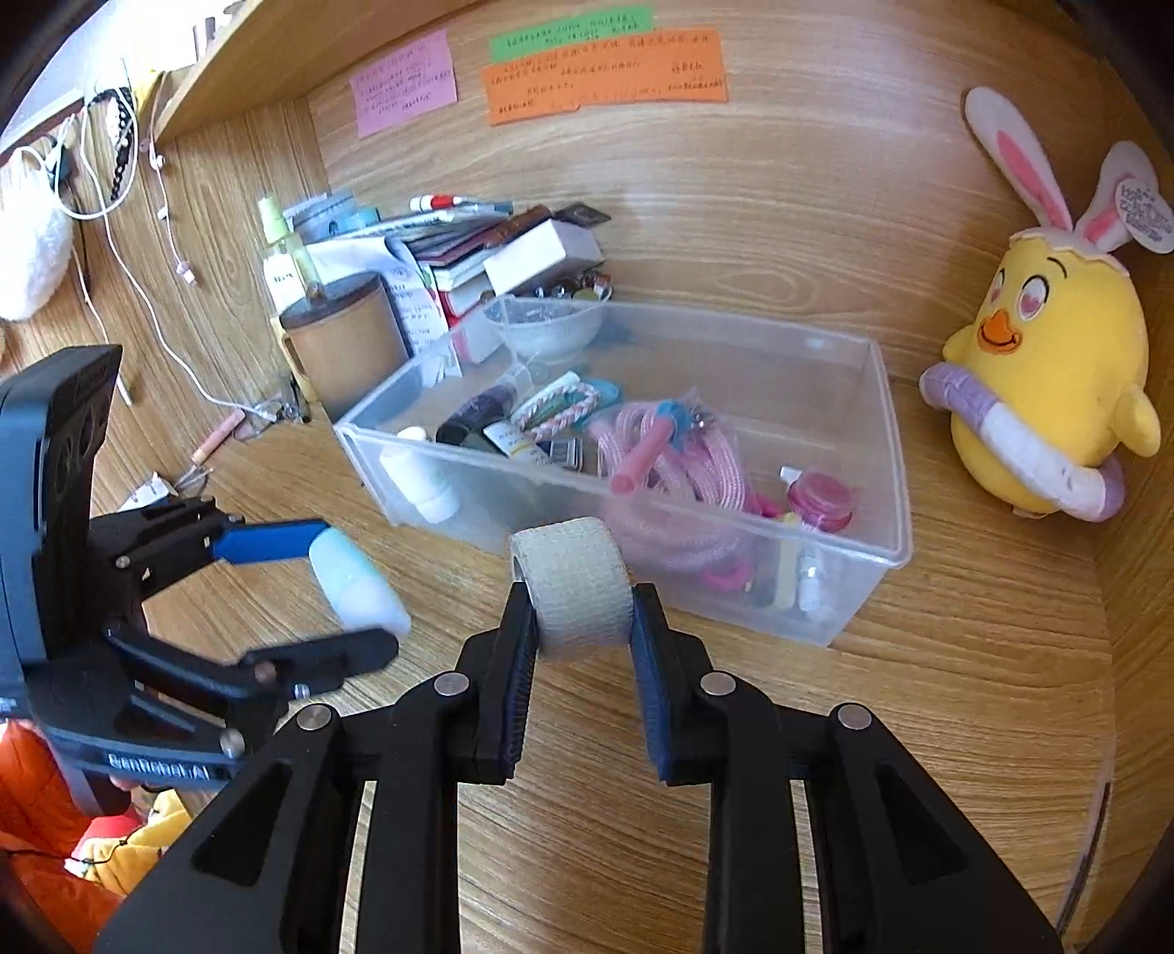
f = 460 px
which one's actually smaller, the white box at (556, 249) or the white bandage roll?
A) the white box
B) the white bandage roll
=> B) the white bandage roll
The white box at (556, 249) stays put while the white bandage roll is moved to it. Is that move closer to the camera or farther from the camera?
A) farther
B) closer
=> A) farther
To head to the white box at (556, 249), should the white bandage roll move down or up in the image?
A) down
B) up
=> B) up
